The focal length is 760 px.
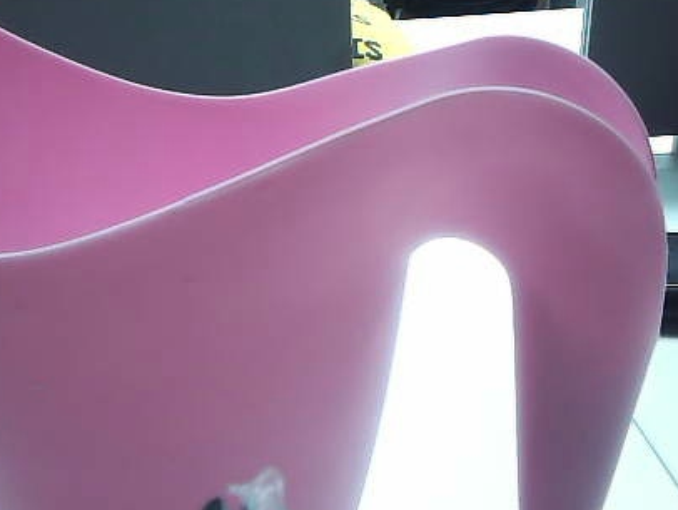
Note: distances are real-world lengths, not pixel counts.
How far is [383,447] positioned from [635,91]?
0.43m

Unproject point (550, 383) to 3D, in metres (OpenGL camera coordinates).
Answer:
(0.049, -0.030, -0.182)

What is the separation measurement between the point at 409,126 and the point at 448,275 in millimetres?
377

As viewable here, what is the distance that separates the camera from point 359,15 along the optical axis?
938mm

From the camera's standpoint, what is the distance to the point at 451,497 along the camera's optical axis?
1.113 feet

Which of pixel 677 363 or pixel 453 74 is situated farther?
pixel 677 363

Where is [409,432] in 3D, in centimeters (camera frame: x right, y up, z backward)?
(3.4, -8.6, -37.8)

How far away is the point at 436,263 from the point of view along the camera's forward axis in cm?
53.3

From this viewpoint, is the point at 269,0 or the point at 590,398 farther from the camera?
the point at 269,0

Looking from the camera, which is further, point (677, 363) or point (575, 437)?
point (677, 363)

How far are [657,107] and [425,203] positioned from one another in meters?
0.57

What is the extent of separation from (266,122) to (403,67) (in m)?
0.04

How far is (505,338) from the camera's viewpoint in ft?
1.47

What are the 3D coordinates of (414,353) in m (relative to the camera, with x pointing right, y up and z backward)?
(0.043, -0.056, -0.437)

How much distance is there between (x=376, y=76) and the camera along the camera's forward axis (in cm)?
21.3

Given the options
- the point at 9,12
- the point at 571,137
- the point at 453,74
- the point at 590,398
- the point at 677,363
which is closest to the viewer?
the point at 571,137

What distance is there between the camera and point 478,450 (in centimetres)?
36.5

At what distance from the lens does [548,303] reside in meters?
0.17

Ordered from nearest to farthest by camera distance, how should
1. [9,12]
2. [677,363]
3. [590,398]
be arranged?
[590,398]
[677,363]
[9,12]

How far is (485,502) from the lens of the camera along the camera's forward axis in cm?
33.7

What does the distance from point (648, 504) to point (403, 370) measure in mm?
136

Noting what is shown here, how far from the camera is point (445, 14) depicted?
3011 millimetres

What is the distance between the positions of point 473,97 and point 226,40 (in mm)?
478
